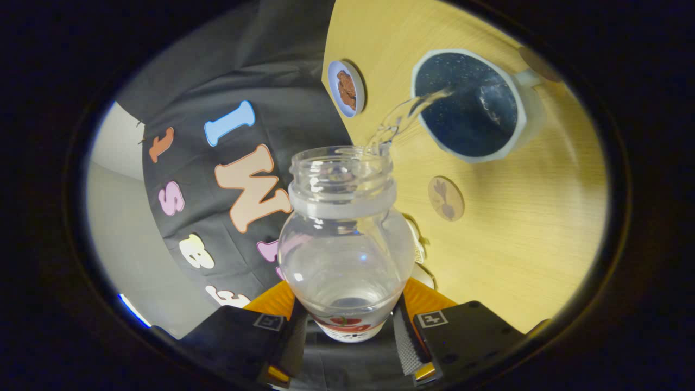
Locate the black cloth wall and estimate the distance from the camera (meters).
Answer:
(206, 165), 0.631 meters

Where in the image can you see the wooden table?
(521, 228)

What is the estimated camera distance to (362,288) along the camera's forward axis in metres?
0.071

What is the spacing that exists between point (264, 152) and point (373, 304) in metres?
0.776

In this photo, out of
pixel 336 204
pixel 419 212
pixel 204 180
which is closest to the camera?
pixel 336 204

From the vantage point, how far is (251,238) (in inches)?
27.96

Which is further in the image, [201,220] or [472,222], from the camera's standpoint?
[201,220]

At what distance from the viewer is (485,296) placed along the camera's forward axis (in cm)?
19.8

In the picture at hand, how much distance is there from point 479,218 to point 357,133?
511mm

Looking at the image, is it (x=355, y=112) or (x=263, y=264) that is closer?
(x=355, y=112)

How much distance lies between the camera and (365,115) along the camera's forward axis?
446 millimetres

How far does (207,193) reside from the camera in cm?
64.7

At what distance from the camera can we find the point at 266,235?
0.721m

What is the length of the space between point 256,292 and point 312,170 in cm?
102.9

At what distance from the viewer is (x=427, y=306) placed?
8.0 cm

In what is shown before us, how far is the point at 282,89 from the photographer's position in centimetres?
62.6

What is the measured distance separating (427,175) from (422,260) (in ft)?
0.923

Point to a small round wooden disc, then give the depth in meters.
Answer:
(446, 197), 0.260 meters

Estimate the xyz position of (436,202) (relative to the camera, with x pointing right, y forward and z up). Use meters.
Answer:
(0.152, 0.296, 0.000)

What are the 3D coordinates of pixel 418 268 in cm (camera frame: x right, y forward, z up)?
(18.3, 43.2, -20.7)
